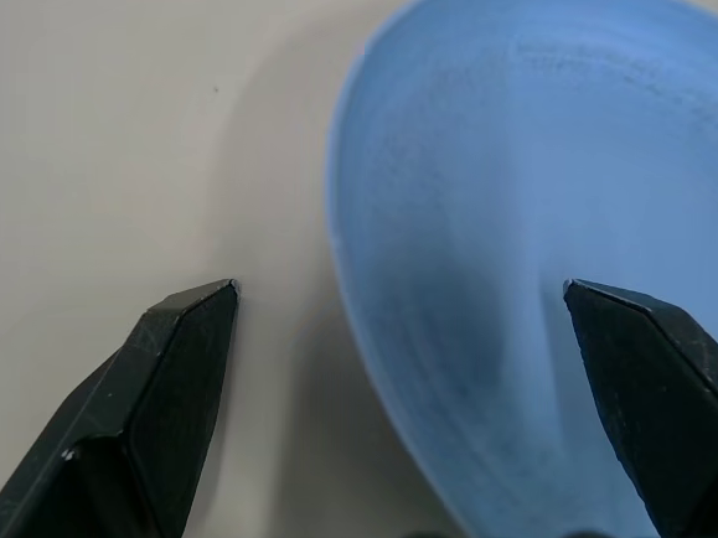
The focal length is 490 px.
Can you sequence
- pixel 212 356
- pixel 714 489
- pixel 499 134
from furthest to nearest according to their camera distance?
pixel 499 134
pixel 212 356
pixel 714 489

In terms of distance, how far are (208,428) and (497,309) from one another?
65 millimetres

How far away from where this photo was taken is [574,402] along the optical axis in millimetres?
103

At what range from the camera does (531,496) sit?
94 mm

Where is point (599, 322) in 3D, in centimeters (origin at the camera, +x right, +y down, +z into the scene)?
(4.5, 1.0, 9.0)

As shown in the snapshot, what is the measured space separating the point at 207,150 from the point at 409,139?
51mm

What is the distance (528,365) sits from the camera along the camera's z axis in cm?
10.5

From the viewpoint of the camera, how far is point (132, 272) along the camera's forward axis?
0.10 metres

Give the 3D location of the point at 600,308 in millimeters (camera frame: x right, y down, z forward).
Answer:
(45, 7, 90)

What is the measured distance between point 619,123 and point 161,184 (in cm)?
13.8

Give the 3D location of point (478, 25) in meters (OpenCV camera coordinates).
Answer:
(0.035, -0.072, 0.144)

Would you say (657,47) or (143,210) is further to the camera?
(657,47)

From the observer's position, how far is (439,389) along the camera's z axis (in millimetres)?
99

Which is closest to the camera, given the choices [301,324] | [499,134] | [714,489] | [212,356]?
[714,489]

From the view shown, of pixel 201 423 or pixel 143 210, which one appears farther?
pixel 143 210

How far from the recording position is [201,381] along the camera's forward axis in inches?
3.14

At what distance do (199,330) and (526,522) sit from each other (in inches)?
2.78

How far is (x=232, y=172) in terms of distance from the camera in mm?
121

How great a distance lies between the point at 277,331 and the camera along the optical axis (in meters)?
0.10

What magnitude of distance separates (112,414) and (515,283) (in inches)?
3.43

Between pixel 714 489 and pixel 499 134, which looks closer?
pixel 714 489

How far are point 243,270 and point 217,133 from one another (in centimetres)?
4.1

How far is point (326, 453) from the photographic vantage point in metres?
0.10
